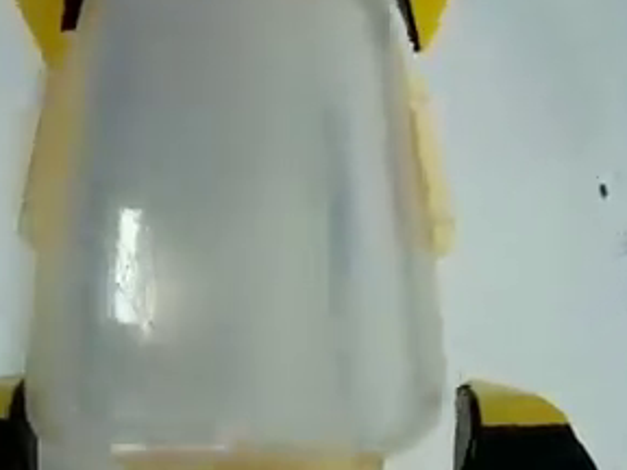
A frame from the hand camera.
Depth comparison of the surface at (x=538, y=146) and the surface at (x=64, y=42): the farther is the surface at (x=538, y=146).
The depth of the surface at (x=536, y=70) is 30.0 centimeters.
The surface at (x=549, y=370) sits 23.0 centimeters from the camera.
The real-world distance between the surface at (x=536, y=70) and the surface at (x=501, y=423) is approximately 29.1 centimeters.
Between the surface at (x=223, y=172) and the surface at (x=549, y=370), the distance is 20.8 centimeters.
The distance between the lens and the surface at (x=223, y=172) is 15.6 centimeters.
